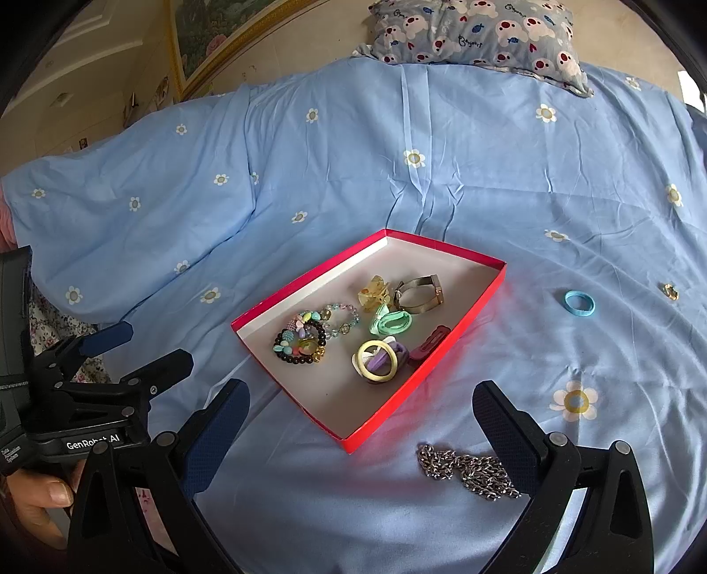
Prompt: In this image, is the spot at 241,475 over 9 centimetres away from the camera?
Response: Yes.

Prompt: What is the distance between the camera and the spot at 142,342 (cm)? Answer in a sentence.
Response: The camera's distance to the spot at 142,342 comes out to 40.3 centimetres.

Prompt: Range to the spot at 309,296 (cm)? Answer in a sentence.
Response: Seen from the camera, the spot at 309,296 lies at a depth of 36.6 centimetres.

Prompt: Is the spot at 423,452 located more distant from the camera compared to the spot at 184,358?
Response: Yes.

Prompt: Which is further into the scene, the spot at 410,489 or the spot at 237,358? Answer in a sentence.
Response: Between the spot at 410,489 and the spot at 237,358, the object deeper in the scene is the spot at 237,358.

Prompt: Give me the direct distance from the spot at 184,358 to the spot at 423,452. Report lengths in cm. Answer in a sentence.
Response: The direct distance between the spot at 184,358 and the spot at 423,452 works out to 17.4 centimetres.

